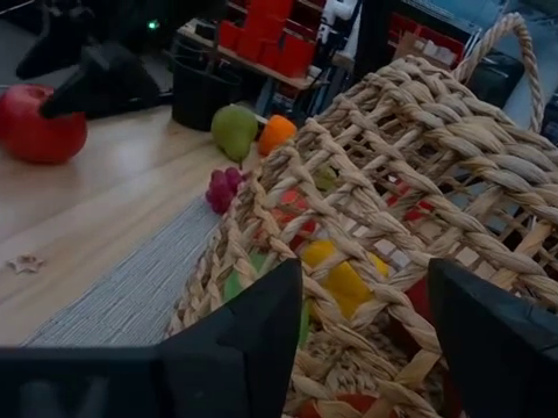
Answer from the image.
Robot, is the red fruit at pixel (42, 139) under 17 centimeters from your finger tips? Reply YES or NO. NO
